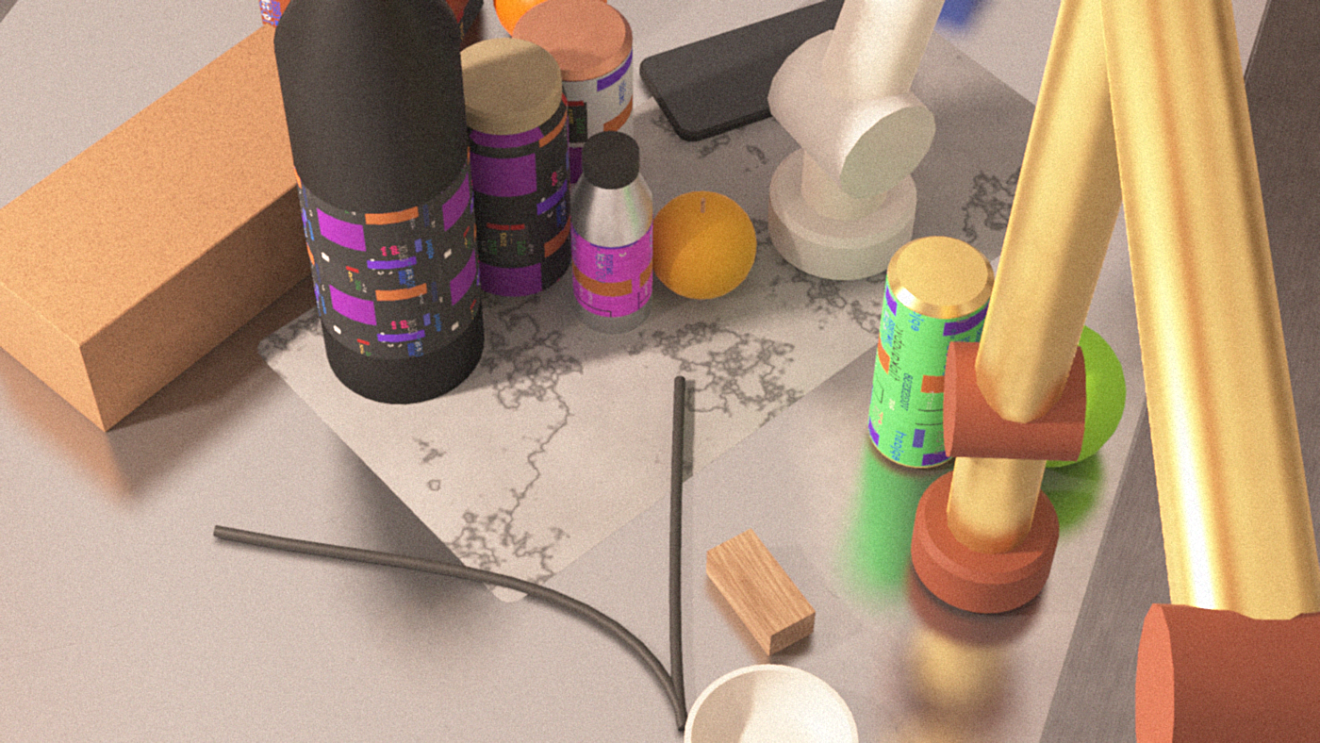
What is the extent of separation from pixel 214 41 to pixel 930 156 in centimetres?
44.6

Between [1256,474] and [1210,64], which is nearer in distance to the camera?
[1256,474]

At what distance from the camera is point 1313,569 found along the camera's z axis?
0.659 metres

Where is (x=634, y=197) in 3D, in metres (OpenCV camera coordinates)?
(-0.014, -0.091, 1.221)

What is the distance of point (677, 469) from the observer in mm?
1230

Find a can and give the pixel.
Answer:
[919,339]

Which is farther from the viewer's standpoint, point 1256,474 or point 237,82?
point 237,82

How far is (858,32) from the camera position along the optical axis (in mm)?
1211

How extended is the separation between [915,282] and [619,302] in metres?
0.196

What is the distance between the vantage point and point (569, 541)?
1209 mm

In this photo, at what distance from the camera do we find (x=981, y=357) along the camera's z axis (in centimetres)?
105.9

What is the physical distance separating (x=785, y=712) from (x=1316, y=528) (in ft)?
4.079

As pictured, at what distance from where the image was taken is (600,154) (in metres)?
1.208

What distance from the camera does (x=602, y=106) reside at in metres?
1.271

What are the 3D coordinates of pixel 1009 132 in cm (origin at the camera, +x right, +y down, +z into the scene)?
(20.9, -14.3, 139.1)

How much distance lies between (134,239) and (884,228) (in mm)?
410

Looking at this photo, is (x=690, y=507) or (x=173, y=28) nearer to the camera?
(x=690, y=507)

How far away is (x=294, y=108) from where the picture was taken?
3.627 feet
